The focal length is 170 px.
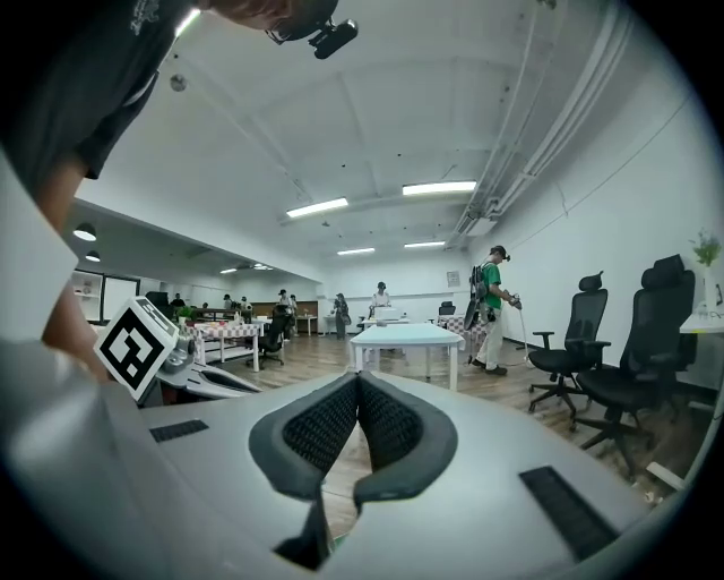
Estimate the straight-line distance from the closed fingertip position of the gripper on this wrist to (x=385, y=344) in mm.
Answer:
1174

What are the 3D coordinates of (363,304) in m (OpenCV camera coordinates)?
(0.132, 0.613, 6.220)

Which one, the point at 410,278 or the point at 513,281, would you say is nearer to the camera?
the point at 513,281

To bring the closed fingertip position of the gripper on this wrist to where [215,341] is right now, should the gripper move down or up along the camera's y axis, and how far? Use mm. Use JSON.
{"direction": "down", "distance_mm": 1127}

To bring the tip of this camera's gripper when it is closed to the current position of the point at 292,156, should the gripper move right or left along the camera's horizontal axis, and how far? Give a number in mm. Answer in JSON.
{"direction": "left", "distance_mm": 1196}

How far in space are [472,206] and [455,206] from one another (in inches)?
17.82

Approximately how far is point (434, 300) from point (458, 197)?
3493 millimetres

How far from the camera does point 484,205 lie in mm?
3043

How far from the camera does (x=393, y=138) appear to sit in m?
2.220

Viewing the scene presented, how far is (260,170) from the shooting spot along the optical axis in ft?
8.594

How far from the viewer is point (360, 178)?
3.130 meters

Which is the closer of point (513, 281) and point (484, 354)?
point (484, 354)

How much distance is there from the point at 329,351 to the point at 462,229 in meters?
4.504

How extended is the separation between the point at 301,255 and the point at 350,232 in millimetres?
1704

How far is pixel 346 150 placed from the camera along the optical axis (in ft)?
8.077

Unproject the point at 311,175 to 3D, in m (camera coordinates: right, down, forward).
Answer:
(-0.961, -2.232, 2.970)

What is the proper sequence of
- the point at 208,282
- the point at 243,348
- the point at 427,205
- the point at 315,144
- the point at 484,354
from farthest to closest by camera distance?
1. the point at 208,282
2. the point at 427,205
3. the point at 243,348
4. the point at 315,144
5. the point at 484,354

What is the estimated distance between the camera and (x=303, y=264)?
531.5 cm

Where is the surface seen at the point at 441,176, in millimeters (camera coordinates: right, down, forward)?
(1661, -2263, 2920)

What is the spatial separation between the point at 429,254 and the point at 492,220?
2689 mm

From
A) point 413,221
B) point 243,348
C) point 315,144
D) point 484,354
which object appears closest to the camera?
point 484,354

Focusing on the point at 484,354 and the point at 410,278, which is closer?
the point at 484,354

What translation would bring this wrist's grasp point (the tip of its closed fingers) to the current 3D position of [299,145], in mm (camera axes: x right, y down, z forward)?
(-1010, -2425, 2174)

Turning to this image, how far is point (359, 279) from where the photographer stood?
246.72 inches

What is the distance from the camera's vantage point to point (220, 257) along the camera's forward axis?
5.477m

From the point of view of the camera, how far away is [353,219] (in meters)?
4.405

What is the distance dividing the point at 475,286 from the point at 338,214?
333.4cm
